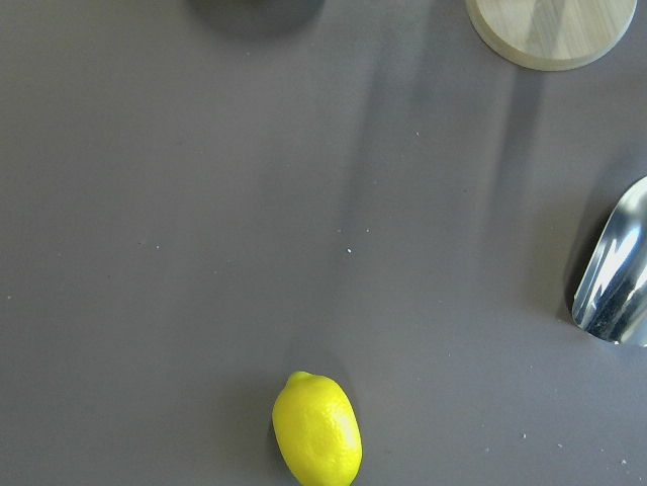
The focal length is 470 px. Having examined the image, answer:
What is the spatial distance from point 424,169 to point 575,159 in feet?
0.429

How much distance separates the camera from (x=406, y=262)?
40.2cm

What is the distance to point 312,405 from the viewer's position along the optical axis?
33.8cm

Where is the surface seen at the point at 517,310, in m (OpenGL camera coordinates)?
(0.162, -0.058, -0.394)

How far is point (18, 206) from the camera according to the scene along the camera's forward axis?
0.421 meters

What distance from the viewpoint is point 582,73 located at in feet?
1.354

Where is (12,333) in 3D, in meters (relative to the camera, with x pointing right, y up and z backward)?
(-0.274, -0.081, -0.410)

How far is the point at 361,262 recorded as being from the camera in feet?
1.325

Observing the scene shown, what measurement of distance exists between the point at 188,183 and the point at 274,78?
123 mm

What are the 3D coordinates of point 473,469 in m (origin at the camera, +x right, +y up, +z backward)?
(0.122, -0.187, -0.383)

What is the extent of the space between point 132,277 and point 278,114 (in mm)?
193

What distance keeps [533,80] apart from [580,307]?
200 millimetres

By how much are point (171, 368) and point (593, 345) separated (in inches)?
14.06

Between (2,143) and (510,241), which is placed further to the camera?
(2,143)

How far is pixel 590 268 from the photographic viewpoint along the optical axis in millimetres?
372

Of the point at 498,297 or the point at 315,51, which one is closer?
the point at 498,297

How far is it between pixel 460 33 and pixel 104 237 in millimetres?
367

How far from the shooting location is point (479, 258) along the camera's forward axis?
0.400 m

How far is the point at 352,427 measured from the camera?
1.128ft

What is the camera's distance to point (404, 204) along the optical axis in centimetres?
40.7
